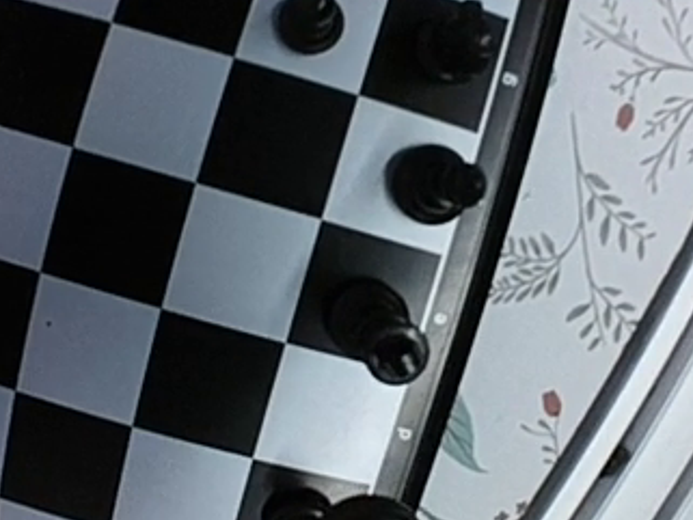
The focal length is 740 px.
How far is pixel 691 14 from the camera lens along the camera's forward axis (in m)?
0.202

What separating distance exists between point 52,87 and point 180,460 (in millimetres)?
98

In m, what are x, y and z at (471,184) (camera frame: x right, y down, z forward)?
(0.026, -0.016, 0.151)

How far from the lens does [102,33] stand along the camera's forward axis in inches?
6.52

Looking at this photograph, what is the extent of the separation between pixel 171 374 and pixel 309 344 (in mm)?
35

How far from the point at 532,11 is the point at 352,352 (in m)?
0.098

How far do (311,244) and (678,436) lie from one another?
5.37 inches

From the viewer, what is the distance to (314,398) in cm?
18.3

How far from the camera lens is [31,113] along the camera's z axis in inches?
6.52

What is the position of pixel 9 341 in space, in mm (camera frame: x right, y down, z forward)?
(-84, 21, 171)

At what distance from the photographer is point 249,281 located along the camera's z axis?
177 mm

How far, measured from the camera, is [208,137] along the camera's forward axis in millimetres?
172

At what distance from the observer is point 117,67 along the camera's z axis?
0.167m

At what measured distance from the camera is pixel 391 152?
178mm

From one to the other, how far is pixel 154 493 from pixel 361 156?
0.101 meters

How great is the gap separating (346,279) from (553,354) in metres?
0.070

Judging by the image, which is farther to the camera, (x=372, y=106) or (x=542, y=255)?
(x=542, y=255)

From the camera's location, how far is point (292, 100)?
0.174 m

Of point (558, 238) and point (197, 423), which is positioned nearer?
point (197, 423)

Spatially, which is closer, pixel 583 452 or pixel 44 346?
pixel 44 346

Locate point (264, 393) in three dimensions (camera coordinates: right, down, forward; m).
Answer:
(-0.020, 0.033, 0.181)
